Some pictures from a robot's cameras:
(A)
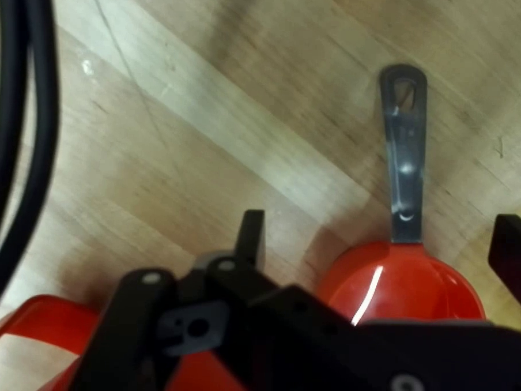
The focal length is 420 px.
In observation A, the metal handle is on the right.
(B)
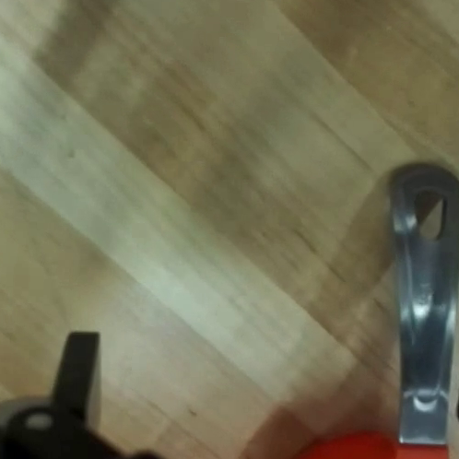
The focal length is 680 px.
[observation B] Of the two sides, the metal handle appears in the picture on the right.
